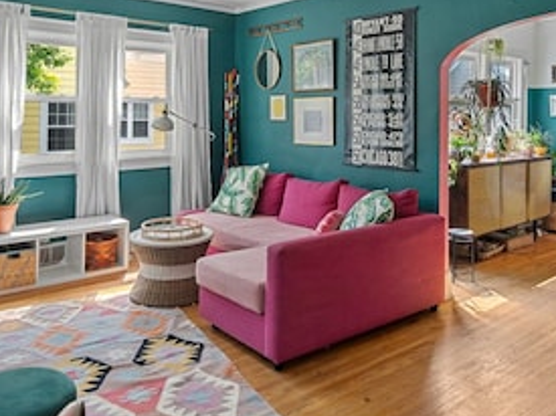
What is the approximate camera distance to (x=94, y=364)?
10.5 ft

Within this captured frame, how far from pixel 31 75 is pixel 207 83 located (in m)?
1.75

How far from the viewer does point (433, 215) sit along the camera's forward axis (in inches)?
154

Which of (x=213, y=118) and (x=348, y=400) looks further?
(x=213, y=118)

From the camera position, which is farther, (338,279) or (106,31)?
(106,31)

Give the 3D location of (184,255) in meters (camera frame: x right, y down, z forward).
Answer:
(-0.69, 0.32, 4.07)

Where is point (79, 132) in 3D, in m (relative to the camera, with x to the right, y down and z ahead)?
(-1.83, -0.73, 4.92)

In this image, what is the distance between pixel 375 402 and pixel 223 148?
12.6ft

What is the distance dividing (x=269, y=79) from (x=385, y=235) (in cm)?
273

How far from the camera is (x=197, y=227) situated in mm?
4309

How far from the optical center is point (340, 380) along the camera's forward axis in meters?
3.01

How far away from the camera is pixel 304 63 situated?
16.8 ft

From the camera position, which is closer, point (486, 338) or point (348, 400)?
point (348, 400)

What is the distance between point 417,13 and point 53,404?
3.59 meters

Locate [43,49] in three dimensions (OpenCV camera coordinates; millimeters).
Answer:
(-2171, -1491, 4806)

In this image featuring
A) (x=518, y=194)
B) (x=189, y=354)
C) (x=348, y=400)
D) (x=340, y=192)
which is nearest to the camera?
(x=348, y=400)

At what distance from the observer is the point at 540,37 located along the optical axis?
6.68 m

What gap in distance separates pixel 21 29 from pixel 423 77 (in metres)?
3.41

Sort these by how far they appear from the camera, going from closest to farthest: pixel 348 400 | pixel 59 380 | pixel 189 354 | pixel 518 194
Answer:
pixel 59 380 → pixel 348 400 → pixel 189 354 → pixel 518 194

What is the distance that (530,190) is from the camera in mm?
5894

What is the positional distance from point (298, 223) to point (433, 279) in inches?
53.1

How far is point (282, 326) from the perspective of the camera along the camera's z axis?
3.07 meters

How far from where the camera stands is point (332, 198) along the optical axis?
4643 mm
